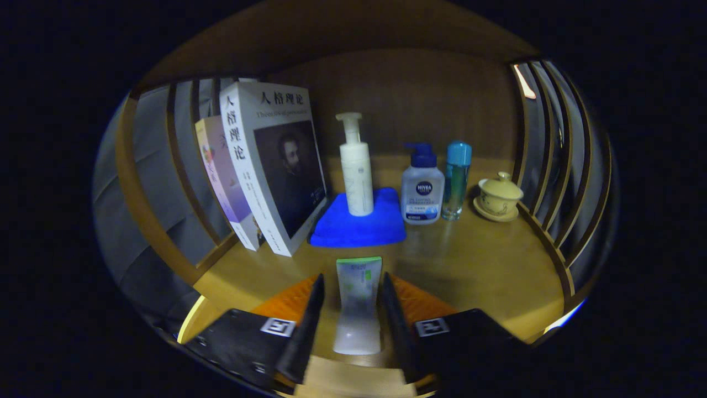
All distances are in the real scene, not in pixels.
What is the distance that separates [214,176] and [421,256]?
297 mm

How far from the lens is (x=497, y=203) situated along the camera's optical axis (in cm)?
22.6

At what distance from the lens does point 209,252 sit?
0.22m

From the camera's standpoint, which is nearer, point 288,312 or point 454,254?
point 288,312

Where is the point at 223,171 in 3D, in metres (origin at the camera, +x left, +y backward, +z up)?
(0.176, -0.187, 0.052)

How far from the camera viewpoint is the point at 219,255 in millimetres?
228

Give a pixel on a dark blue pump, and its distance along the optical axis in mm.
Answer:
[423, 188], 232 mm

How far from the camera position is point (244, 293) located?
0.571ft

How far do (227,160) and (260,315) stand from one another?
0.22m

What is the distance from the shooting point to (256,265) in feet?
0.73

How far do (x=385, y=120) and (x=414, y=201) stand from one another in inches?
7.06

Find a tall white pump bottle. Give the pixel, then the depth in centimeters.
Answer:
(355, 166), 25.0 centimeters

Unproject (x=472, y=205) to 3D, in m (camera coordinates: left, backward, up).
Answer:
(-0.219, -0.296, 0.001)

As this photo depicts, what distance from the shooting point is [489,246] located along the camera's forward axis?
0.654ft

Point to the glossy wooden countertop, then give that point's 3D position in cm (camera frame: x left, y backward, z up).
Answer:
(469, 265), at (-13.8, -18.1, -8.4)

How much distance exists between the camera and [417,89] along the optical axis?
244 millimetres

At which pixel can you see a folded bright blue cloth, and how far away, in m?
(358, 226), 0.250 m

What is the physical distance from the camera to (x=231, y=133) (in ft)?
0.48

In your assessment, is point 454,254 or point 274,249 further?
point 274,249

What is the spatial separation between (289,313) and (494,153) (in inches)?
15.95

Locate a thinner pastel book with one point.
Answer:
[223,177]

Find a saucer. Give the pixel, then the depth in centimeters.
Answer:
(495,216), 23.1 centimeters

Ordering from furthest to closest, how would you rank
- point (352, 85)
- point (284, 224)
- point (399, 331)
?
point (352, 85) → point (284, 224) → point (399, 331)
